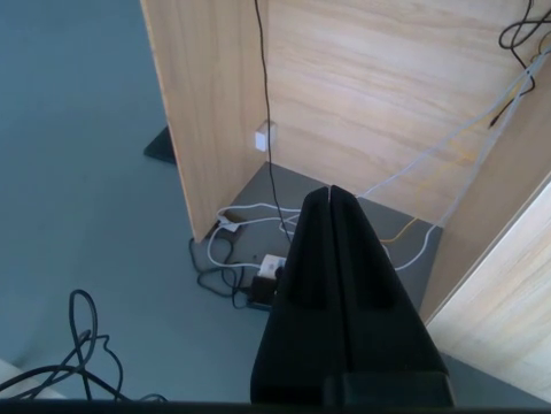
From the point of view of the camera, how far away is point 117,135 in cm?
158.3

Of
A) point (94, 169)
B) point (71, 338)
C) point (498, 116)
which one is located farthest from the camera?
point (94, 169)

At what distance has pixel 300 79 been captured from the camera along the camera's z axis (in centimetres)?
118.5

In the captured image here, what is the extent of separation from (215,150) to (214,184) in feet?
0.401

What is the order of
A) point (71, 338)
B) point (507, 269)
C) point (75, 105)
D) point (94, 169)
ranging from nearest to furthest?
point (507, 269) < point (71, 338) < point (94, 169) < point (75, 105)

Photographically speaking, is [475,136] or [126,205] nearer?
[475,136]

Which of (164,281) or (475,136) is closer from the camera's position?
(475,136)

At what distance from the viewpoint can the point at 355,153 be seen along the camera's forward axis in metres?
1.290

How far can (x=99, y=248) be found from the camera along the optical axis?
1260mm

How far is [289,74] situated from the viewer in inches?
46.79

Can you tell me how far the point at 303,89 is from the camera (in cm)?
120.4

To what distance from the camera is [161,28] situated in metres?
0.754

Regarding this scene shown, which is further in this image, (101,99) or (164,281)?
(101,99)

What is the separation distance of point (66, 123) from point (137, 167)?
1.337 feet

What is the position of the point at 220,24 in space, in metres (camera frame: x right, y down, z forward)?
(-0.123, -0.425, 0.916)

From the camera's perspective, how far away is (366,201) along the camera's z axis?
1409 mm

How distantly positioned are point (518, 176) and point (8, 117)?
5.991ft

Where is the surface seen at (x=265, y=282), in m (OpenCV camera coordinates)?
(-0.023, 0.229, 1.156)

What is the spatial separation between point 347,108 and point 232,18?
0.433 meters

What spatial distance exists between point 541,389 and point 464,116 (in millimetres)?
777

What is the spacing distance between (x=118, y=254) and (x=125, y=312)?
0.664 feet

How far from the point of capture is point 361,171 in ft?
4.389

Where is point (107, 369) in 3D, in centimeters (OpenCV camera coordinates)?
(-43.5, 42.6, 103.0)
